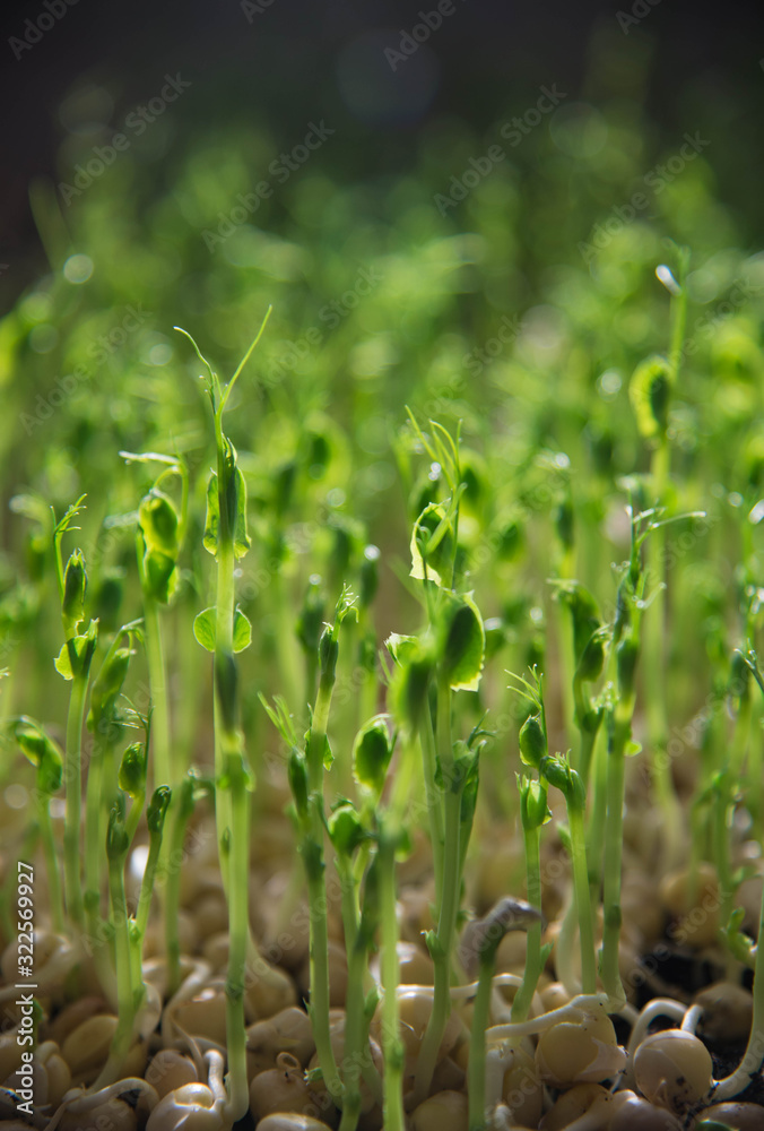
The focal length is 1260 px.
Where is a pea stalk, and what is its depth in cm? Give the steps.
Location: (226, 721)
Opposite edges: (237, 1116), (266, 313)
Size in the image = √((266 - 237)² + (1116 - 313)²) = 804 px
Physical size ≈ 8.0 cm
Depth = focal length × physical size / size in the image = 1260 × 8.0 / 804 = 12.5 cm
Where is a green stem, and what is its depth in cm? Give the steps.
Location: (444, 901)
Opposite edges: (420, 1102), (448, 688)
Size in the image = √((448 - 420)² + (1102 - 688)²) = 415 px
Physical size ≈ 4.2 cm
Depth = focal length × physical size / size in the image = 1260 × 4.2 / 415 = 12.8 cm
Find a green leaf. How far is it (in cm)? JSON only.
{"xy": [461, 642], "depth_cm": 11.9}
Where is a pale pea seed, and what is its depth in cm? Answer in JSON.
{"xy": [580, 1051], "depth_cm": 13.0}
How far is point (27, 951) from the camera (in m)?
0.149
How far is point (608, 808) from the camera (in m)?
0.138
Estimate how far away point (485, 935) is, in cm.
11.8
